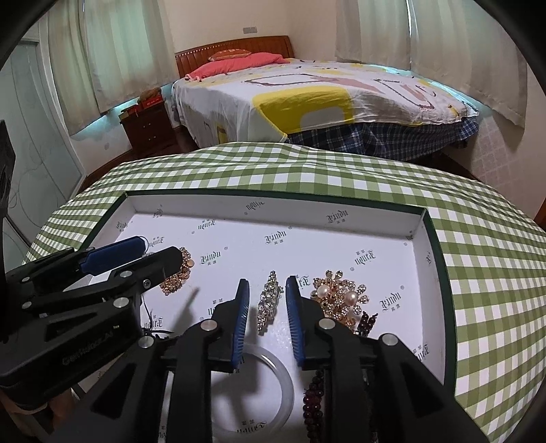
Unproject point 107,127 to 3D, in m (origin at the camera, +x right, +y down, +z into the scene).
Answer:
(-1.734, -1.165, 1.567)

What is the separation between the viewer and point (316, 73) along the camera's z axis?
0.579 meters

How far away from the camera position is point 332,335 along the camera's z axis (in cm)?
7.0

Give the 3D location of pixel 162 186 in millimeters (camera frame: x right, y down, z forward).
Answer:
(-152, -69, 276)

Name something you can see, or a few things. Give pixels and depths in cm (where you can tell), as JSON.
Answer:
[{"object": "clear bangle", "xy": [273, 388]}, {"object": "dark red bead bracelet", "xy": [314, 399]}, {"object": "rhinestone brooch", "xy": [269, 301], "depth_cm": 14.0}, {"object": "box", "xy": [433, 258], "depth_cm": 11.5}]

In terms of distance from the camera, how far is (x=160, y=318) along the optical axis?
143 mm

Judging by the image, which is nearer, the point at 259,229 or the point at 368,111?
the point at 259,229

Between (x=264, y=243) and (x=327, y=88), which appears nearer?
(x=264, y=243)

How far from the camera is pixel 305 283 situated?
5.91 inches

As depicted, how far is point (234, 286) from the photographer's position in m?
0.157

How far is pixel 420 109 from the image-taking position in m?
0.463

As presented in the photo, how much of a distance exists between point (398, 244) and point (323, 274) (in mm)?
76

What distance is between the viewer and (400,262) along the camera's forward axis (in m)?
0.147

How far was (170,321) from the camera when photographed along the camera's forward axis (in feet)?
0.463

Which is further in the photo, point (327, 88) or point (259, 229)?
point (327, 88)

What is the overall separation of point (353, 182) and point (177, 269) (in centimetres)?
18.9

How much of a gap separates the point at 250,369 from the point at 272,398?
0.024 meters

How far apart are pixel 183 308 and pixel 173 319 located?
0.039ft
